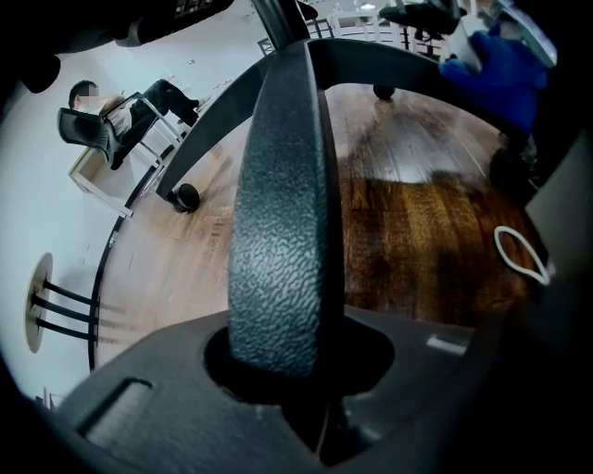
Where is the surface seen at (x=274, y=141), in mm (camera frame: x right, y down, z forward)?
(-10, -49, 67)

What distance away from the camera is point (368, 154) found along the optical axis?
187 mm

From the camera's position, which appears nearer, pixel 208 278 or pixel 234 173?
pixel 208 278

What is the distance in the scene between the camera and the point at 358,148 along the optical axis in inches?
7.86

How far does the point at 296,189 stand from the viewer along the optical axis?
0.197 ft

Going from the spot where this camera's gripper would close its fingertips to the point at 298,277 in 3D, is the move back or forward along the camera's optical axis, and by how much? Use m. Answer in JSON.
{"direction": "back", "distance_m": 0.057}

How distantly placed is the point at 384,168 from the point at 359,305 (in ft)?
0.584

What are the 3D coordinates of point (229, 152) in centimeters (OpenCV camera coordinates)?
(-19.1, -23.9, 35.8)

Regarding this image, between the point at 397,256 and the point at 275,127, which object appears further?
the point at 397,256

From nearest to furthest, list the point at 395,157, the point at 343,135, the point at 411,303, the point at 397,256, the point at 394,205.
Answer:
1. the point at 411,303
2. the point at 397,256
3. the point at 394,205
4. the point at 395,157
5. the point at 343,135

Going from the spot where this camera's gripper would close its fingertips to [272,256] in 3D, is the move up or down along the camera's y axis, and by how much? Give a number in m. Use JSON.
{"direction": "up", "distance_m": 0.043}

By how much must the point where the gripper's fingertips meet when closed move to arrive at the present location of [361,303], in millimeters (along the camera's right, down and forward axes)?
(53, 10, 1)

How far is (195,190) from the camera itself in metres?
0.276

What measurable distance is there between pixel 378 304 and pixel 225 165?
0.411 meters

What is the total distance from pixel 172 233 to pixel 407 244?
0.429 meters

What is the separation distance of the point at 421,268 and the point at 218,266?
24.3 cm

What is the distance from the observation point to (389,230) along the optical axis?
131 mm

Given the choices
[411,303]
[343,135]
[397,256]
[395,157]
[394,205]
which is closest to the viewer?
[411,303]

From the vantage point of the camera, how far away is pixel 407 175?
0.150 metres

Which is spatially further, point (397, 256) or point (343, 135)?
point (343, 135)

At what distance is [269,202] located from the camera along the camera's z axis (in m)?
0.062

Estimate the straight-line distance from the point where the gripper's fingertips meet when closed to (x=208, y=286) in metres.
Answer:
0.144

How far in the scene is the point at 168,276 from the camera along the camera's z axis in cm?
21.3

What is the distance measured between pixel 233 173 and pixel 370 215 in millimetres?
283

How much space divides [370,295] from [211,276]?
19.8 cm

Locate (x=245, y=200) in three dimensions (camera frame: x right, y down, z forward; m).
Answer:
(-0.024, -0.016, 0.065)

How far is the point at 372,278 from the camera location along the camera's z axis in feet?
0.387
